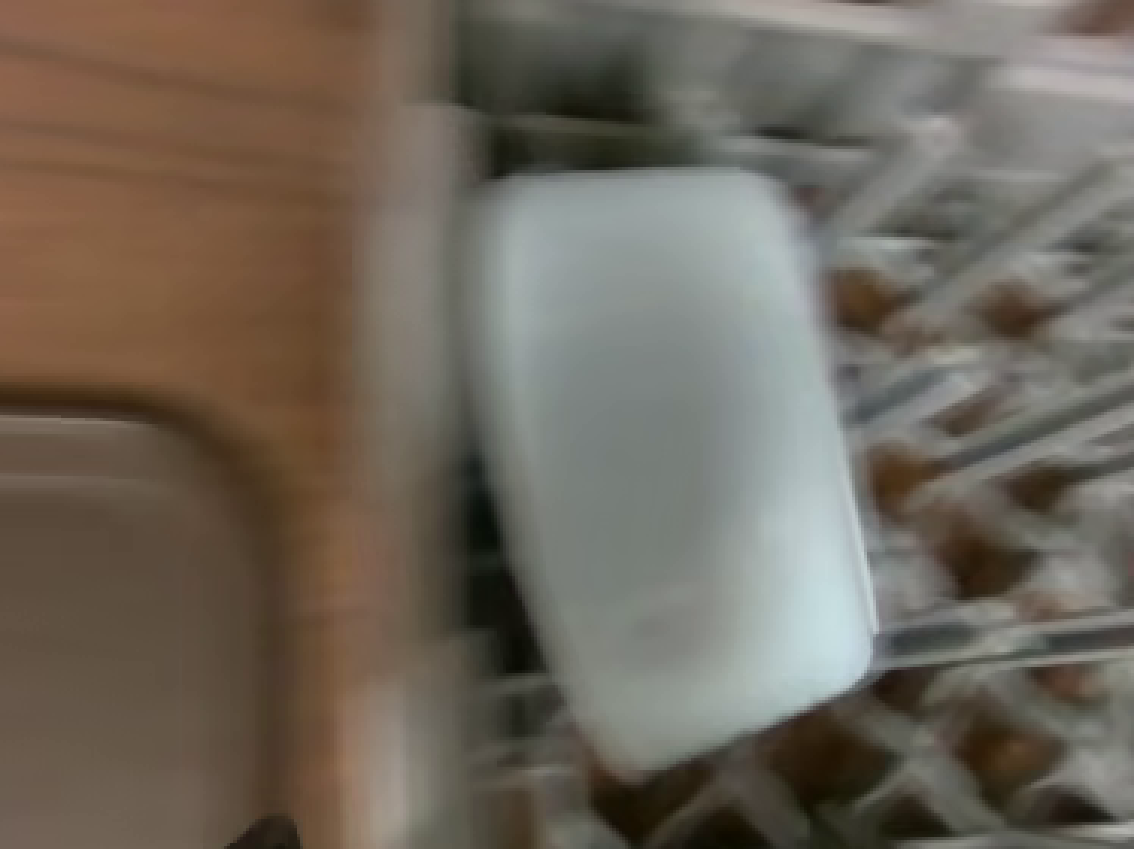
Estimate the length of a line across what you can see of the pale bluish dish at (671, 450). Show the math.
True span: about 10.7 cm
Edges: (605, 172), (730, 740)
Span in the image = sqrt((730 - 605)^2 + (740 - 172)^2) = 582 px
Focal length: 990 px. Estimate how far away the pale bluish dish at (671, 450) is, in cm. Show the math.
Distance from the camera = focal length * true span / span in the image = 990 * 10.7 / 582 = 18.2 cm
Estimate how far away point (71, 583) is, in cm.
23.8
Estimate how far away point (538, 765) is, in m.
0.246
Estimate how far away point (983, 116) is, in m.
0.261
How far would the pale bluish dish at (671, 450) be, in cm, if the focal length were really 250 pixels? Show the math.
Distance from the camera = focal length * true span / span in the image = 250 * 10.7 / 582 = 4.6 cm
